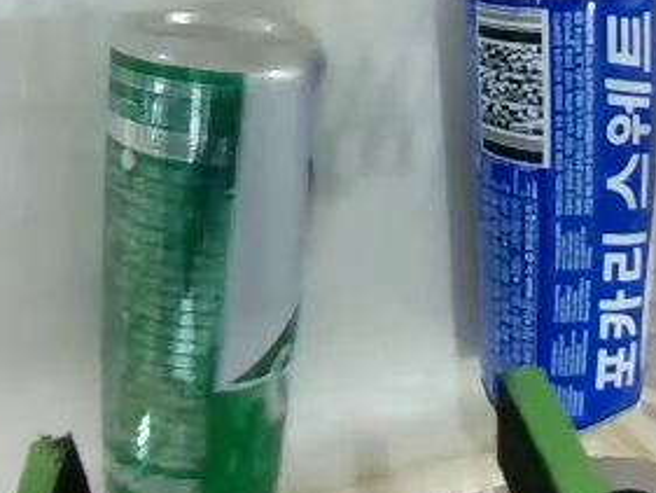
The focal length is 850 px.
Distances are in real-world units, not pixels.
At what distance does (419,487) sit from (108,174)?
15.9 centimetres

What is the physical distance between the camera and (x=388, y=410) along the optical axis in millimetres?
283

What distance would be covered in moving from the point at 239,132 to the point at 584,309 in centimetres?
10.6

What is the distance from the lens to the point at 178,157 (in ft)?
0.635

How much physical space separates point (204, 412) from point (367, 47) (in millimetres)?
109

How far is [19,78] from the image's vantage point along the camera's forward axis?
0.207 m

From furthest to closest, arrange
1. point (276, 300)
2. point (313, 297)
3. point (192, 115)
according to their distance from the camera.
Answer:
point (313, 297)
point (276, 300)
point (192, 115)

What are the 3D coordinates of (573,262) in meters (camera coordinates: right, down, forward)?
(0.065, 0.005, 0.219)

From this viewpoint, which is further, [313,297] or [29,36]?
[313,297]

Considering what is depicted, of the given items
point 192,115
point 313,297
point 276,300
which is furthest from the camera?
point 313,297

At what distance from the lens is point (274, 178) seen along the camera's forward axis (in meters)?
0.202

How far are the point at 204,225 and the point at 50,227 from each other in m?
0.054

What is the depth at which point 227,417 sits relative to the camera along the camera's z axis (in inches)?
8.97

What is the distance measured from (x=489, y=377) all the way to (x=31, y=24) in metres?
0.167

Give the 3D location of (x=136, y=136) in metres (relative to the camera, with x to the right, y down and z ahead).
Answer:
(-0.045, -0.026, 0.194)

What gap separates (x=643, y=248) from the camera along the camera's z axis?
22.3 cm

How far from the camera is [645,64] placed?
20.1 centimetres

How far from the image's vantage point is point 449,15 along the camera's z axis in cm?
23.3

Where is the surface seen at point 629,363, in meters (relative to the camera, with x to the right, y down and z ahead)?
(0.088, 0.035, 0.237)

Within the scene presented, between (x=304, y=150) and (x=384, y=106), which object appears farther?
(x=384, y=106)

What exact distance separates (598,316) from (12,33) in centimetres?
17.4

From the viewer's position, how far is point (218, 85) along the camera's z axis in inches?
7.35

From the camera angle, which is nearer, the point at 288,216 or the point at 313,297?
the point at 288,216
